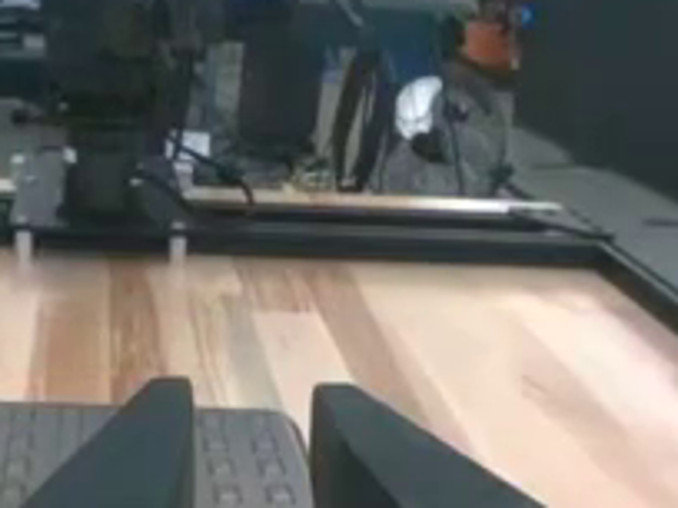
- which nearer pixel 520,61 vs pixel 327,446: Pixel 327,446.
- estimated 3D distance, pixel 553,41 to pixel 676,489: 4750 mm.
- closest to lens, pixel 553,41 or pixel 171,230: Pixel 171,230.
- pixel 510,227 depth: 866 mm.
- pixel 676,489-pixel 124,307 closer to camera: Pixel 676,489.
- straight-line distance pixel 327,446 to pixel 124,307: 573 mm.
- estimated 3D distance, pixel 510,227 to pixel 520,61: 4549 mm.
